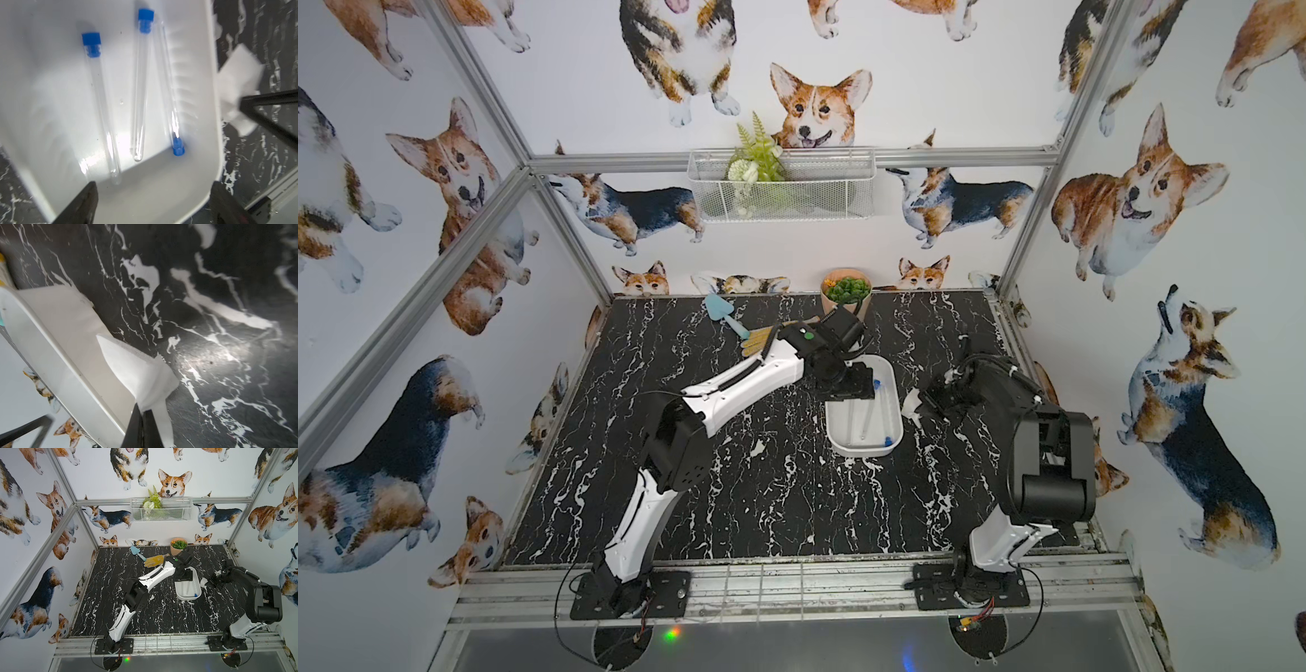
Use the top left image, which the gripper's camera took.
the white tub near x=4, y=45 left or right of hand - left
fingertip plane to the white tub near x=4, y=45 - 7.2 cm
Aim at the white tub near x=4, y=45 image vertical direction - up
